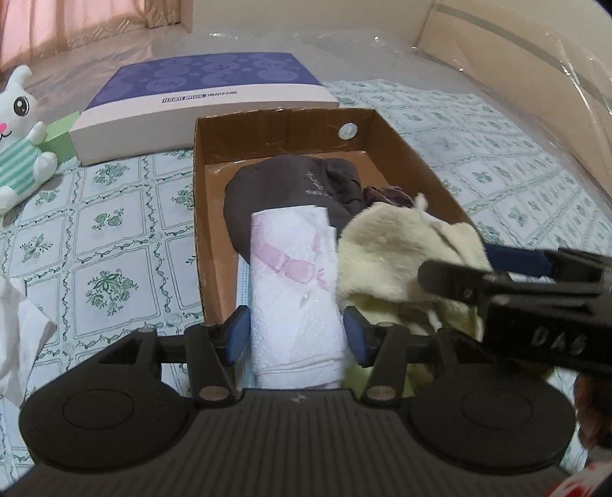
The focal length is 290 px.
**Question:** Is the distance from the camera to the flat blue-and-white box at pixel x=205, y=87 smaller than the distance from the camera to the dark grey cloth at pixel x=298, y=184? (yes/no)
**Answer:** No.

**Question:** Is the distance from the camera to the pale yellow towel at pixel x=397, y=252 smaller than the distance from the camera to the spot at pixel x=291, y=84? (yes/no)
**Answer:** Yes.

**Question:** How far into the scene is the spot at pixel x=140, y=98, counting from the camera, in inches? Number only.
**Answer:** 12.0

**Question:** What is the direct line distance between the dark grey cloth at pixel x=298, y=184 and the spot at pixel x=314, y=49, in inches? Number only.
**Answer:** 30.2

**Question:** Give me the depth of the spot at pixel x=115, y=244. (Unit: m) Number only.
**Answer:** 0.232

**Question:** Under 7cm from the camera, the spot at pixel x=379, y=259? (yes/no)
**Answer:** No.

